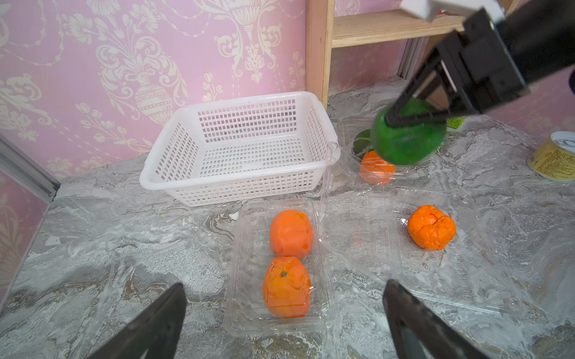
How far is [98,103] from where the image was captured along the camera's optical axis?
48.3 centimetres

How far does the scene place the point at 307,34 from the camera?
1.851 ft

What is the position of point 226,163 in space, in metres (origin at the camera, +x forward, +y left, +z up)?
(0.506, 0.147, 0.031)

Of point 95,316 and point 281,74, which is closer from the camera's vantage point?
point 95,316

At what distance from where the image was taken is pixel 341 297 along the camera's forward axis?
0.295 metres

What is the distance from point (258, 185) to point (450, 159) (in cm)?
44.2

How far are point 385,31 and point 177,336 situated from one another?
1.824ft

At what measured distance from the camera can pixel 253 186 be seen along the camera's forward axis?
0.379 metres

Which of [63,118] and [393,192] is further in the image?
[63,118]

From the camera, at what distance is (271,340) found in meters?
0.268

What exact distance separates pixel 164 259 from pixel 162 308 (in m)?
0.333

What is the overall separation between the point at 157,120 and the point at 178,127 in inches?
5.36

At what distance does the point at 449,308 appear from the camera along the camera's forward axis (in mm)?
277

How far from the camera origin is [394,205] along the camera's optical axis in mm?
393

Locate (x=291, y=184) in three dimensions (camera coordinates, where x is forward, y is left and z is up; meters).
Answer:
(0.390, -0.013, -0.014)

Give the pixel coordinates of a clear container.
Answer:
(346, 146)

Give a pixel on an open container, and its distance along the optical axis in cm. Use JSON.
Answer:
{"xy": [237, 279], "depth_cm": 32.4}

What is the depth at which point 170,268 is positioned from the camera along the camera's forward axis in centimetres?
34.4

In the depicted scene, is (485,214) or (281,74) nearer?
(485,214)
